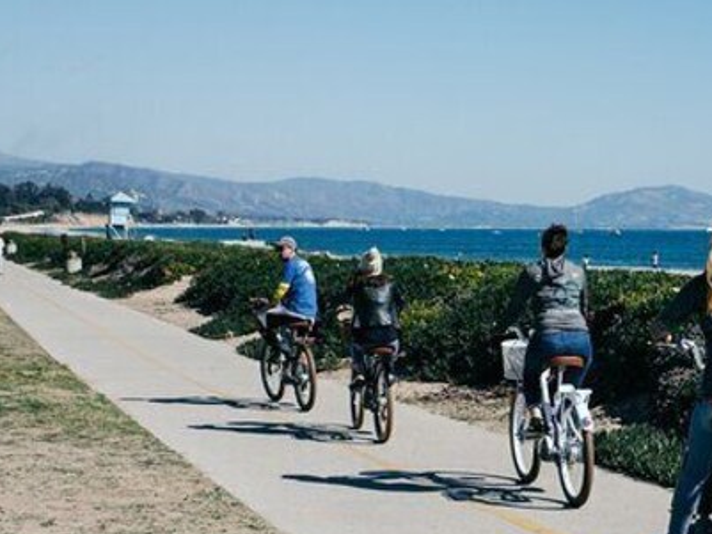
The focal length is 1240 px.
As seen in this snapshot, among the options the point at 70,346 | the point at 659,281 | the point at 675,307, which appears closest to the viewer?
the point at 675,307

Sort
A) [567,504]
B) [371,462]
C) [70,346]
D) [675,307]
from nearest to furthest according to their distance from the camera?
[675,307], [567,504], [371,462], [70,346]

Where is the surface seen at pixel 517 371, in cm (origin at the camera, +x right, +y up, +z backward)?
(133, -87, -1013)

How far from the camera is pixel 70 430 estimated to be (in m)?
13.2

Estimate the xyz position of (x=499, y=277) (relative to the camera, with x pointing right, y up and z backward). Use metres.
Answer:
(2.59, -0.19, -22.11)

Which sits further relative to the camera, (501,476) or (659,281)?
(659,281)

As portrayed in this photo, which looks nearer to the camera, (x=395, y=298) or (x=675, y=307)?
(x=675, y=307)

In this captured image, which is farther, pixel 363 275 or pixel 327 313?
pixel 327 313

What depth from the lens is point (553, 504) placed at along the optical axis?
9491mm

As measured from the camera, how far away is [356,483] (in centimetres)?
1047

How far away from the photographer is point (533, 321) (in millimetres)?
9726

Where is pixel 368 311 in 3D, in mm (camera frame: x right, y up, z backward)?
(133, -458, -12763)

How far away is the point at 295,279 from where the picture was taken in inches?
603

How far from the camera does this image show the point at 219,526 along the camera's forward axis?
8.80 metres

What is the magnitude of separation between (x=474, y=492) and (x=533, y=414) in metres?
0.80

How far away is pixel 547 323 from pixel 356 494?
2093 millimetres

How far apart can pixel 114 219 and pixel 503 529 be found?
75398mm

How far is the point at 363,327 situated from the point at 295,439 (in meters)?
1.38

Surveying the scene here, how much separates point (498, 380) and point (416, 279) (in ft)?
23.1

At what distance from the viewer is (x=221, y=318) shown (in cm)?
2770

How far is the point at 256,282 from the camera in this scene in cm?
3045

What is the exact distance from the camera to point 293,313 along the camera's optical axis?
50.2 feet

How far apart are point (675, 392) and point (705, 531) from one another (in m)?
6.89
